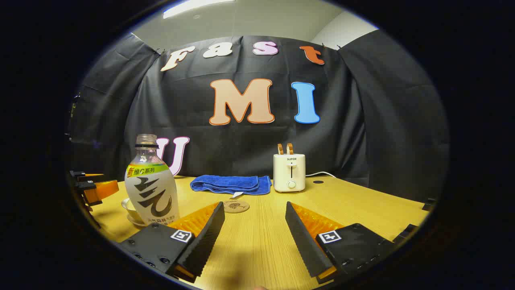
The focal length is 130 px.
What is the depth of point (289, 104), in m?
0.651
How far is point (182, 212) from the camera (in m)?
0.246
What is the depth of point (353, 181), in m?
0.541
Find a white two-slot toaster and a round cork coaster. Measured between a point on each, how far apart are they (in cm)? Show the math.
White two-slot toaster: pixel (289, 172), depth ~ 42.3 cm
Round cork coaster: pixel (236, 206), depth ~ 31.8 cm
Difference in the image plane ~ 18.8 cm
Depth difference = 42.3 - 31.8 = 10.5 cm
Distance = sqrt(difference in the image plane**2 + depth difference**2) = sqrt(18.8**2 + 10.5**2) = 21.5 cm
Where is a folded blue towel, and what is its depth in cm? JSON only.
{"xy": [229, 184], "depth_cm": 48.0}
